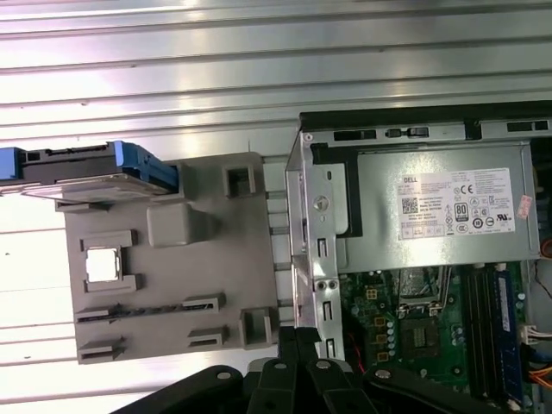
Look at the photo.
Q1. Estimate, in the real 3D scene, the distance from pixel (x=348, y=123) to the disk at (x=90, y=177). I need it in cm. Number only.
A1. 16.9

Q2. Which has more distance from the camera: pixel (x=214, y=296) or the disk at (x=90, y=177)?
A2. pixel (x=214, y=296)

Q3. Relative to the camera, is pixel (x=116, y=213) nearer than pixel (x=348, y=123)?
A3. nope

